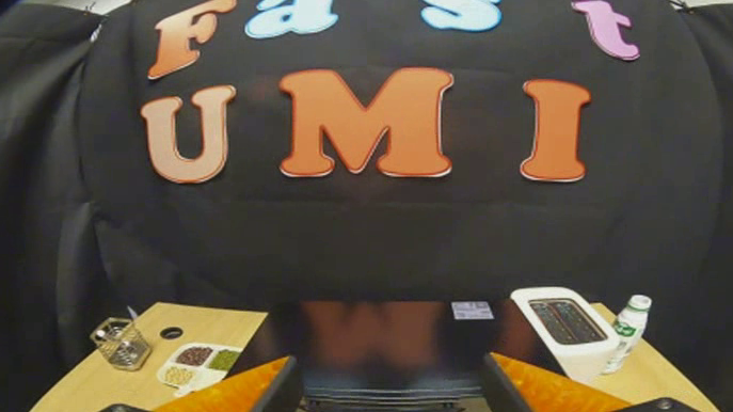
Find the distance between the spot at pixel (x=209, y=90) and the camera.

Depth: 84 centimetres.

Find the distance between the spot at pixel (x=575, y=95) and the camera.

Depth: 72 centimetres.

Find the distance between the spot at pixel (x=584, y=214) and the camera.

Depth: 77 centimetres.

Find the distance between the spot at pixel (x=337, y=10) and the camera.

Depth: 76 centimetres.

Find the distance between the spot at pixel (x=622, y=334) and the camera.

Depth: 41 centimetres.

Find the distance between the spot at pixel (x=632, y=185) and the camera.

Depth: 74 centimetres.

